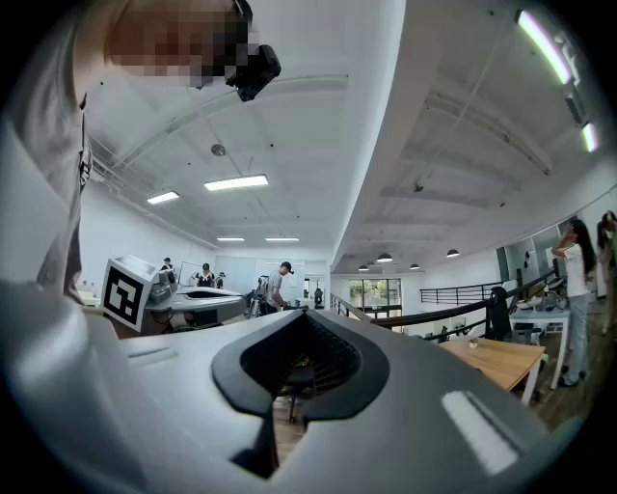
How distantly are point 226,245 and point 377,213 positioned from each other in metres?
6.900

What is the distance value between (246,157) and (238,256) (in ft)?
16.134

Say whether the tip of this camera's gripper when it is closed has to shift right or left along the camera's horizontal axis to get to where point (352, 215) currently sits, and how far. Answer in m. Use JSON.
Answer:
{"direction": "right", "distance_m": 0.562}

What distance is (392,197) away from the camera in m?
3.760

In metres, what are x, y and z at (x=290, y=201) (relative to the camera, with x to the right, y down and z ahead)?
(-0.549, -1.331, 4.416)

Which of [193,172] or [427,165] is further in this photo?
[193,172]

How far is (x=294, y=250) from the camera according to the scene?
643.1cm

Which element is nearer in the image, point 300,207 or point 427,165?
point 427,165

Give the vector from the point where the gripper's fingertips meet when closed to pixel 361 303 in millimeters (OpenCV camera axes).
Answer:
(2939, 3260, 7419)

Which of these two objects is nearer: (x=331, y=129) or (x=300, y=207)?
(x=331, y=129)

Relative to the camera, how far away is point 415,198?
360.6cm

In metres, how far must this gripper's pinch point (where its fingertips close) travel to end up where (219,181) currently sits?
2.781

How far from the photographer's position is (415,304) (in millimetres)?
6920

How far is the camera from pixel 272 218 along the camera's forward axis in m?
5.612

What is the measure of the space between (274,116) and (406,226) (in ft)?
18.038

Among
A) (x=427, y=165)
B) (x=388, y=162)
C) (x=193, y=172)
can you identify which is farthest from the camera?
(x=193, y=172)

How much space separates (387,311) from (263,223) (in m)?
7.992

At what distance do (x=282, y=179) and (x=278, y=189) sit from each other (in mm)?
457

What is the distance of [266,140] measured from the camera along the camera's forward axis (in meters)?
2.370

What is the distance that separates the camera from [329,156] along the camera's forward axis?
2718mm

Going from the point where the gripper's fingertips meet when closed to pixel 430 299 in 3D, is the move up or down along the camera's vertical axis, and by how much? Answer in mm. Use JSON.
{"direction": "down", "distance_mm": 2987}

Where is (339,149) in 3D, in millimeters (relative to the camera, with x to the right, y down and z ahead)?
(603, -1818, 2477)

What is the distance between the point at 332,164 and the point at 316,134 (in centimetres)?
80.5

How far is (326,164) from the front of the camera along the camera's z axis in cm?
293.0

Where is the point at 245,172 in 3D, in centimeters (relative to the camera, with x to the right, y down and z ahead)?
(-154.6, -176.2, 321.4)

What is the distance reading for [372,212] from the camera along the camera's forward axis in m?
4.669

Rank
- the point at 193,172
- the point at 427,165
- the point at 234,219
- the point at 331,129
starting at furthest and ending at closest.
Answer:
the point at 234,219 → the point at 193,172 → the point at 427,165 → the point at 331,129
